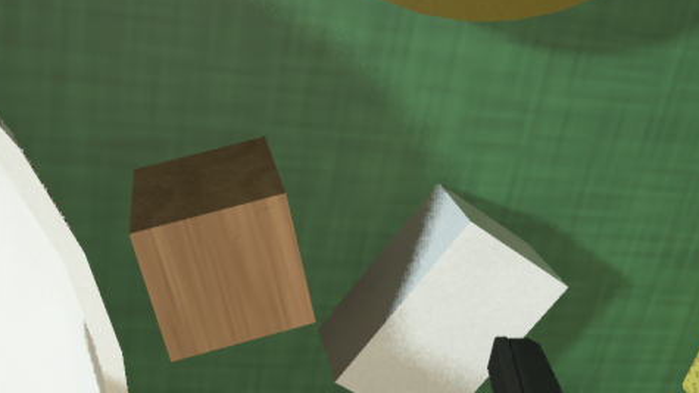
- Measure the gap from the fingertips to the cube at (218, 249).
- 36 mm
